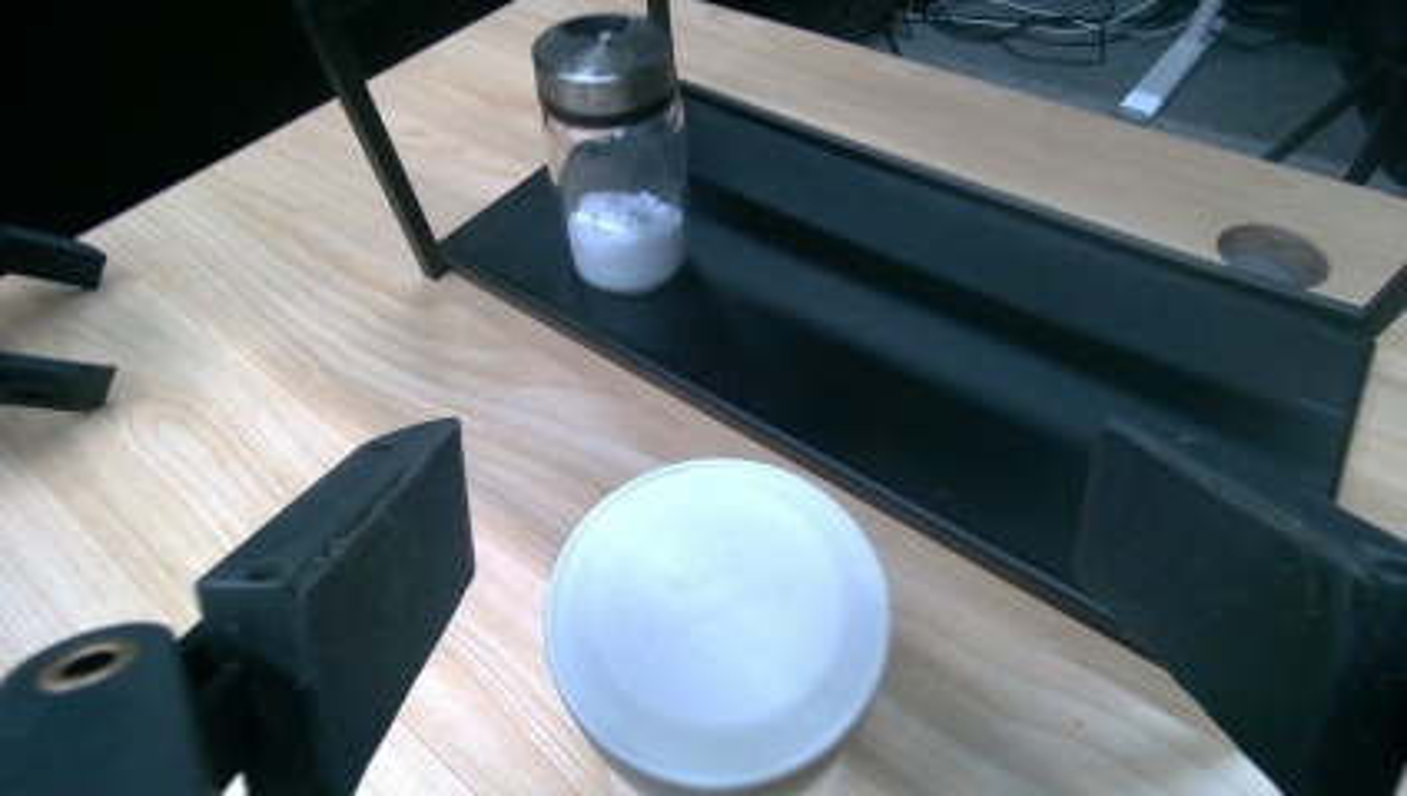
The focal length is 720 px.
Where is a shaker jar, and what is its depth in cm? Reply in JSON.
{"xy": [602, 58], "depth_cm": 26.4}
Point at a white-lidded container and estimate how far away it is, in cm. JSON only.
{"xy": [721, 588], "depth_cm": 11.6}
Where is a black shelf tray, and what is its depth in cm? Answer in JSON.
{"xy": [917, 326], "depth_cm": 31.7}
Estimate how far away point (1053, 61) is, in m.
1.745
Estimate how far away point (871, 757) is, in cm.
22.0
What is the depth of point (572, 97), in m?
0.263
